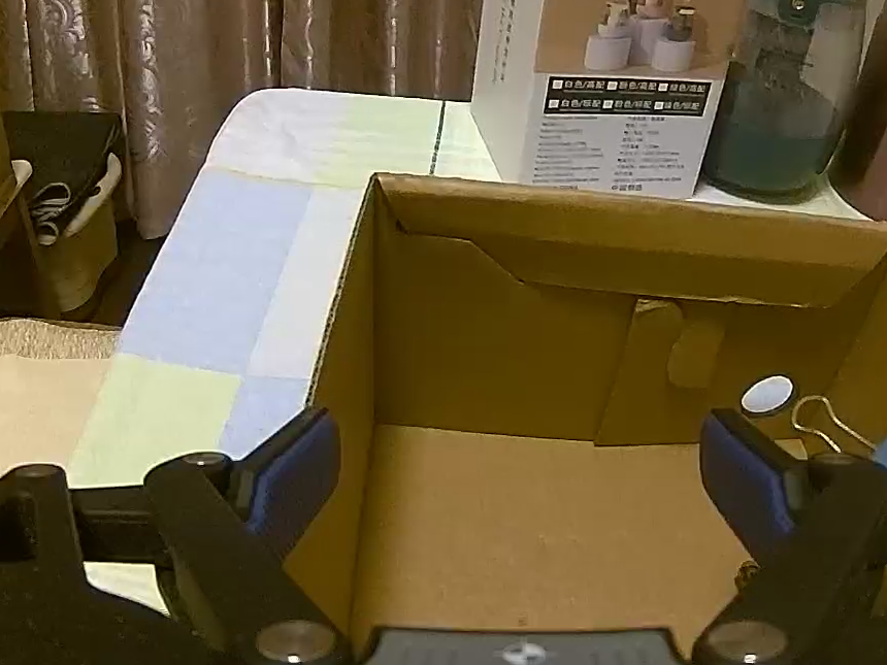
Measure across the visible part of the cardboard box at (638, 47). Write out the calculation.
Physical size ≈ 16.8 cm
Endpoints: (480, 28), (728, 58)
Size in the image = √((728 - 480)² + (58 - 28)²) = 250 px
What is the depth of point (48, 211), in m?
1.152
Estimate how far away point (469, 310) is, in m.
0.296
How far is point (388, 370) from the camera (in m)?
0.315
